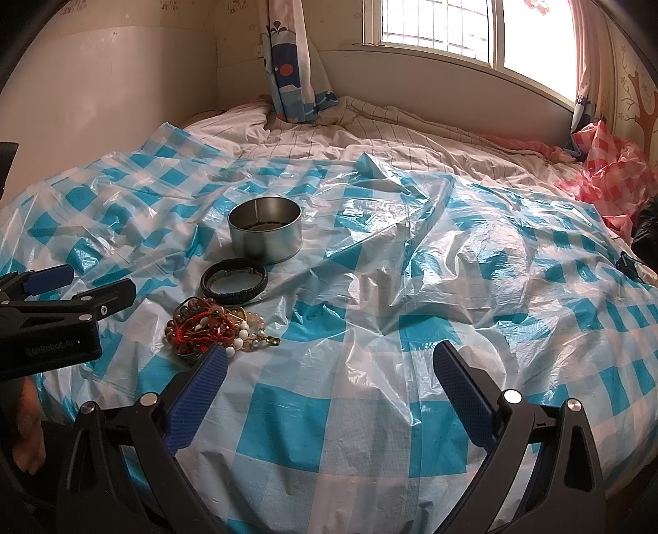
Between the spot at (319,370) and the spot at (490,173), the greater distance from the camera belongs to the spot at (490,173).
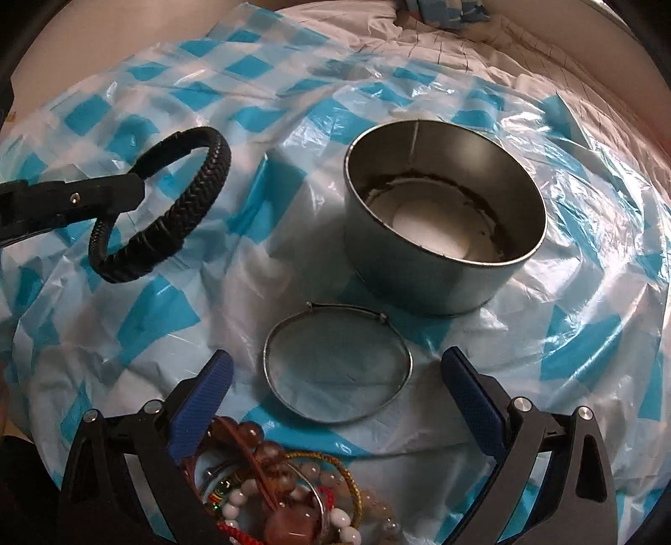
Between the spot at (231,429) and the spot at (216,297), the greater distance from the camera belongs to the spot at (216,297).
